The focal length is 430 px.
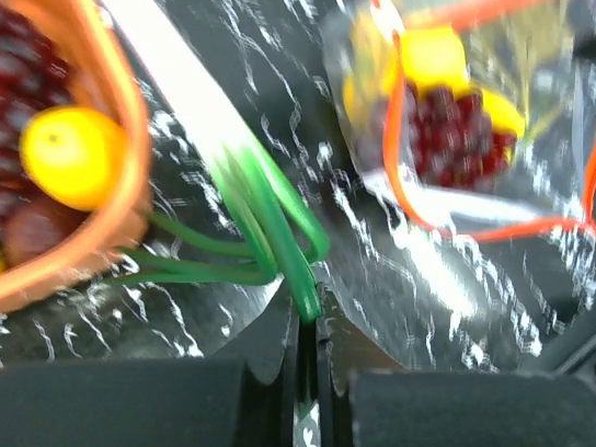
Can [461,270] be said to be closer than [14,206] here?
No

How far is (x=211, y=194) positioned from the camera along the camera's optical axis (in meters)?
0.392

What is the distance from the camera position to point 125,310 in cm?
36.1

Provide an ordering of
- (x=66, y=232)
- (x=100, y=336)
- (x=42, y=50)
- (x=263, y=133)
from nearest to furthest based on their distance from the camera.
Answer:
1. (x=66, y=232)
2. (x=42, y=50)
3. (x=100, y=336)
4. (x=263, y=133)

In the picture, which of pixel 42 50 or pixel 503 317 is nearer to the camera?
pixel 42 50

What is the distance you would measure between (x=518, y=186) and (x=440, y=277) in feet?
0.458

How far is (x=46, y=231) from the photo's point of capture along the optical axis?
0.953 feet

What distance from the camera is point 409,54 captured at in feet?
1.110

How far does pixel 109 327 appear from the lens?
356 millimetres

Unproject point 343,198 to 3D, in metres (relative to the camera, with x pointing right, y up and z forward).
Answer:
(0.044, 0.024, 0.414)

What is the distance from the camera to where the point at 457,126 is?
32.2cm

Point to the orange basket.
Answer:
[95, 70]

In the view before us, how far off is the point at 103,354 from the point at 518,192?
0.433 m

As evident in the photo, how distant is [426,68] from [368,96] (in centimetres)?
5.0

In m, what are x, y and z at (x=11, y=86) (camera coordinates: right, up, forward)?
(-0.201, 0.096, 0.309)

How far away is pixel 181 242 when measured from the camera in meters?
0.380

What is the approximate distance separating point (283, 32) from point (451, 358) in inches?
14.35

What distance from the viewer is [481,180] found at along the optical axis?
0.352m
